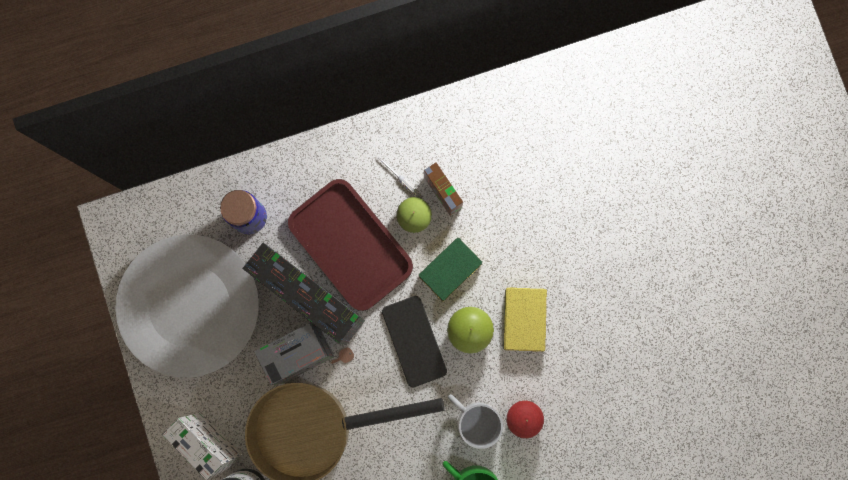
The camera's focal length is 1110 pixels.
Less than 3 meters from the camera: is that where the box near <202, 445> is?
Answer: Yes
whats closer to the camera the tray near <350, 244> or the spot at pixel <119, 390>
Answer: The tray near <350, 244>
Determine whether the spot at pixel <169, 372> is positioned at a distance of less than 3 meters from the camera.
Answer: Yes
